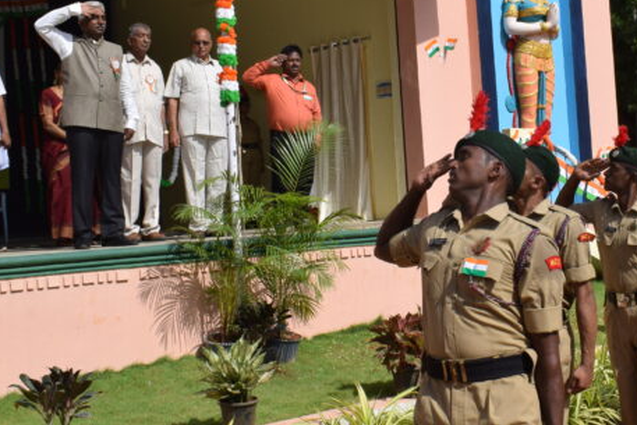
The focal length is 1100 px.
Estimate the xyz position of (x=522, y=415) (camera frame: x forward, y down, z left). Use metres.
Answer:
(3.49, 0.65, -0.65)

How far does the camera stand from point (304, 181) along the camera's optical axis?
395 inches

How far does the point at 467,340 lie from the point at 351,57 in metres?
9.03

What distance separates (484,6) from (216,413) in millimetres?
6900

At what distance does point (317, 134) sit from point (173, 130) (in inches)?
48.8

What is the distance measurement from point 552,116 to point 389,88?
245 centimetres

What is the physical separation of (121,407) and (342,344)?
230cm

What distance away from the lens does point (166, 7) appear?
14575 millimetres

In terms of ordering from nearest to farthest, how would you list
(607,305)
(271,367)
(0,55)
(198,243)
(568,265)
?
(568,265), (607,305), (271,367), (198,243), (0,55)

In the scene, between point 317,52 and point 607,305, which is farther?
point 317,52

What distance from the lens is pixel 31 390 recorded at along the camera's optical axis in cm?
607

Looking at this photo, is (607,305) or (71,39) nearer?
(607,305)

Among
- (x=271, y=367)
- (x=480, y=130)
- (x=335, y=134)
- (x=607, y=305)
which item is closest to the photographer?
(x=480, y=130)

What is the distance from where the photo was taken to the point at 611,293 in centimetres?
568

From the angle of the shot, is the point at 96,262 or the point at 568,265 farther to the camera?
the point at 96,262

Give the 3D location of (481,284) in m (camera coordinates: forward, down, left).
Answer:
(3.54, 0.23, -0.53)

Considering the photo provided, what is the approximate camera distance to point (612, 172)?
226 inches

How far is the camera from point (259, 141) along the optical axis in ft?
44.4

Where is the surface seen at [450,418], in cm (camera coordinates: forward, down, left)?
(352, 66, -42)

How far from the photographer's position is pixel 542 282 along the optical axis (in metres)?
3.57

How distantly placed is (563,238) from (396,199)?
7.36 metres

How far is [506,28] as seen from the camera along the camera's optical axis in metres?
12.7

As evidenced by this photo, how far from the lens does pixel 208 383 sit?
7.69 metres
